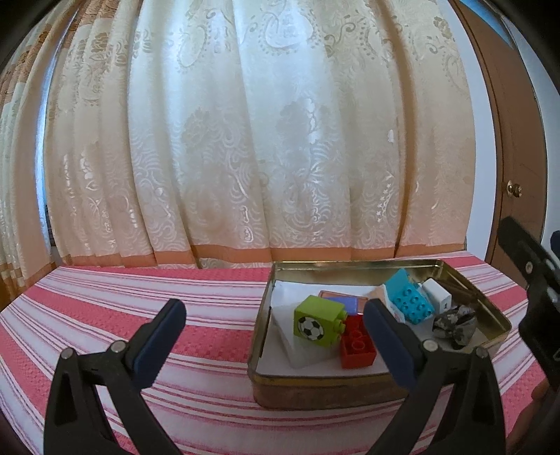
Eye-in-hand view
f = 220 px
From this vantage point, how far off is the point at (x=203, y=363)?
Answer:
19.1cm.
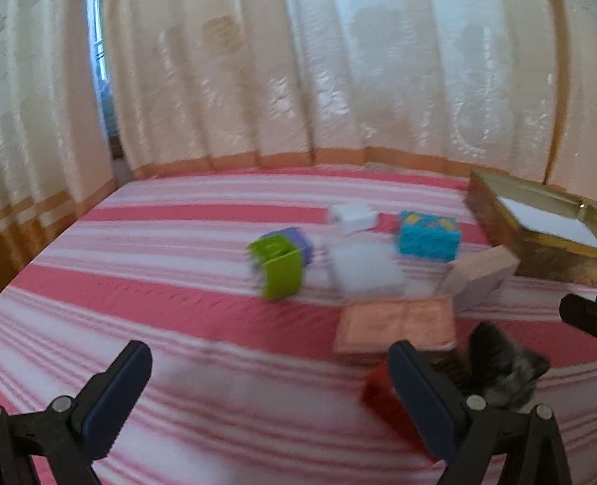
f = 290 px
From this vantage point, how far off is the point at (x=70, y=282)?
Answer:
24.5cm.
